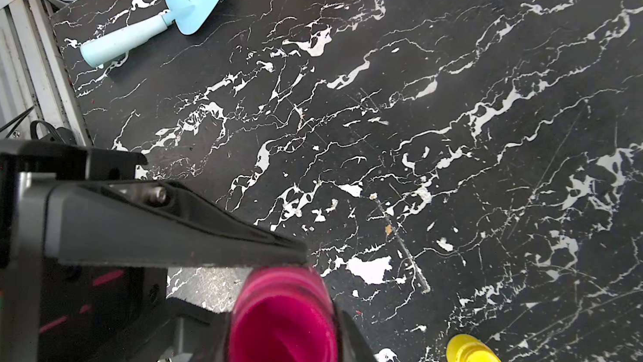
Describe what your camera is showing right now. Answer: My black gripper is around a deep pink, hollow-looking object above a dark marbled surface, with a light blue tool at the top left and something yellow at the bottom edge.
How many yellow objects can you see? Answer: I can see one yellow object, partly cut off at the bottom edge of the view.
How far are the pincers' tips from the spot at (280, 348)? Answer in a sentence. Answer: The spot at (280, 348) is located 0.4 inches from the end effector's fingertips.
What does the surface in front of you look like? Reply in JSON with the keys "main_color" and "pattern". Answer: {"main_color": "black", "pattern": "white marble-like veins"}
